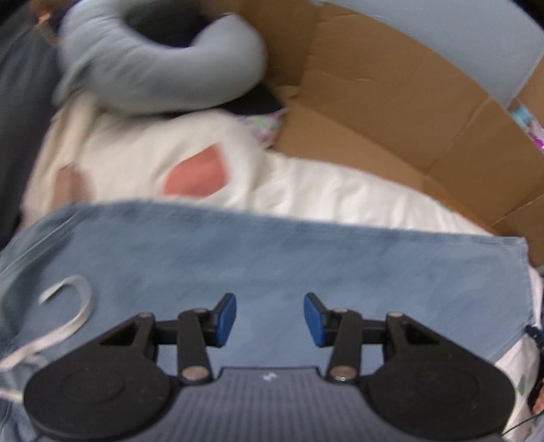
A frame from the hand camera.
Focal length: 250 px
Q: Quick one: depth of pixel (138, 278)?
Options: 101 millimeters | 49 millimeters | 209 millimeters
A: 209 millimeters
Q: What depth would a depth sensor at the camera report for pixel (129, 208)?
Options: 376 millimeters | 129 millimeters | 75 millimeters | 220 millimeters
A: 220 millimeters
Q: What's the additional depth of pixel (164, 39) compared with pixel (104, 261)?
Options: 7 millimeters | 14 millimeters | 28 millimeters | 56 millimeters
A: 56 millimeters
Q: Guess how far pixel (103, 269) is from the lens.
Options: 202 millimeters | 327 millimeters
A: 202 millimeters
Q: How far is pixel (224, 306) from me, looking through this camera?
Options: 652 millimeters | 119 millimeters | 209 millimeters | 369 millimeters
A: 119 millimeters
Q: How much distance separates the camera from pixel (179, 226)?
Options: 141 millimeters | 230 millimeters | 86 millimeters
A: 230 millimeters
